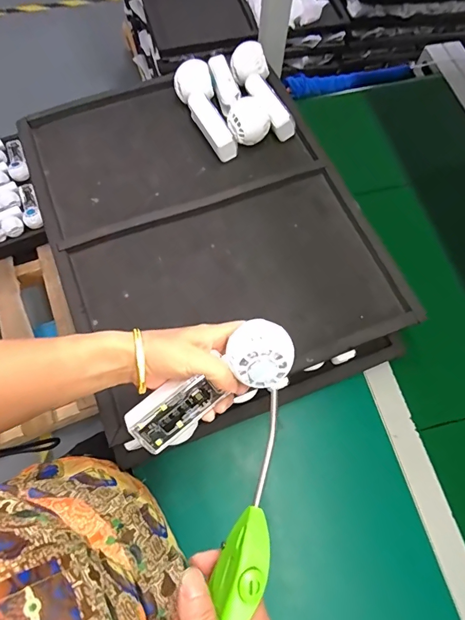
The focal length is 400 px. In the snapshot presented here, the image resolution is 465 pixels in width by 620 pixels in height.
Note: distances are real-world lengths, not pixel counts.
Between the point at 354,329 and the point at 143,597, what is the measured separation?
1.188 feet

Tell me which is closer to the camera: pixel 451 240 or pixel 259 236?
pixel 259 236

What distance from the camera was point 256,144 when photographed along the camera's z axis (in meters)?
0.631

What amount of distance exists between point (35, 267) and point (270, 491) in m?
1.208

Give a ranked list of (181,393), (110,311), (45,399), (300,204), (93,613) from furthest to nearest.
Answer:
(300,204) > (110,311) > (181,393) > (45,399) > (93,613)

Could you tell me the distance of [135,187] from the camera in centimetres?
59.8

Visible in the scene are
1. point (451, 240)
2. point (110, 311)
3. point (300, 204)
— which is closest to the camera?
point (110, 311)

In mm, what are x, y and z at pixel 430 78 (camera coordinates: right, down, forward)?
(424, -497, 859)

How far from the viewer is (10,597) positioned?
6.36 inches

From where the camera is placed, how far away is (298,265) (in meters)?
0.555

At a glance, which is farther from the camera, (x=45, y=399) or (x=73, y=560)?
(x=45, y=399)

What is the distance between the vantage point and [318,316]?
1.707 ft

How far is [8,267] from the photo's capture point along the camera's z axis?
138.8 cm

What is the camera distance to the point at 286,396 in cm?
56.2

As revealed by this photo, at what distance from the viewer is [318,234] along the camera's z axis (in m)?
0.581

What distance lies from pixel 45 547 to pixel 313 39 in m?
1.360

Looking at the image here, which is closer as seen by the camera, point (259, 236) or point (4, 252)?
point (259, 236)

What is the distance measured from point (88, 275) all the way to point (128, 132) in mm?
268

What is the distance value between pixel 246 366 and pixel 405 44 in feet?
4.764

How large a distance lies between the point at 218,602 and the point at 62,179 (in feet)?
1.869

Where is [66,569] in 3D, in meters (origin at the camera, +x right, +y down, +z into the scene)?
(-0.079, 0.125, 0.192)

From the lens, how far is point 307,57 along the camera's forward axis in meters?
1.216

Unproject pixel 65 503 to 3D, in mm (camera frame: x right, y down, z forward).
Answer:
(-144, 167, 347)
